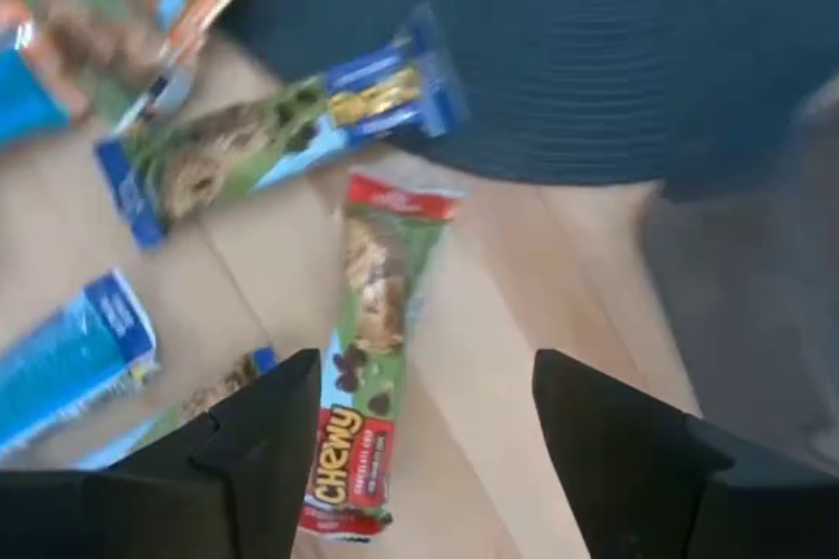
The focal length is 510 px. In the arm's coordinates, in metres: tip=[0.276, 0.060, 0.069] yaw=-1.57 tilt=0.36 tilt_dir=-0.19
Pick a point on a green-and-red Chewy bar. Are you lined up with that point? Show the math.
Green-and-red Chewy bar: at (364, 357)
Spot straight below the gripper: (395, 333)
Error right in the picture ≈ -0.011 m
Error up in the picture ≈ -0.008 m
Picture right, in the arm's axes = (cos(yaw), sin(yaw)) = (cos(-1.57), sin(-1.57)) = (0.001, -1.000)
Picture up, in the arm's axes = (-sin(yaw), cos(yaw)) = (1.000, 0.001)
Move = error right × picture right + error up × picture up = -0.011 × (0.001, -1.000) + (-0.008) × (1.000, 0.001) = (-0.008, 0.011) m
Goal = tip + move = (0.276, 0.060) + (-0.008, 0.011) = (0.268, 0.071) m
Distance to move = √((-0.008)² + 0.011²) = 0.014 m
Lined up (within 0.02 m)? 0.014 < 0.02, so yes
